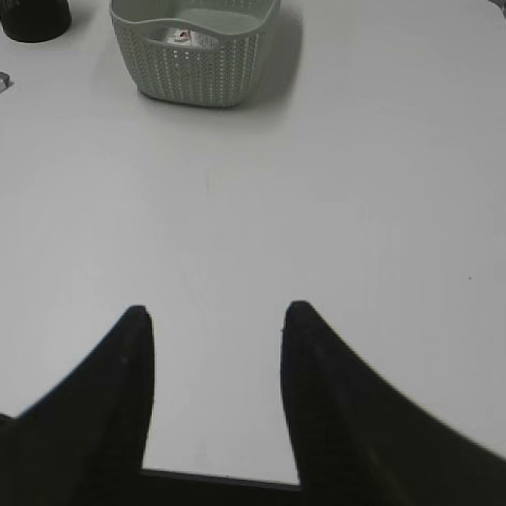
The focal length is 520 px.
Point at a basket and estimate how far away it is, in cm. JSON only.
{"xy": [192, 52], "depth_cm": 45.4}
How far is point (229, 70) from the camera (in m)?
0.467
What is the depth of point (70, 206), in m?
0.436
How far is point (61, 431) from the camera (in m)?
0.071
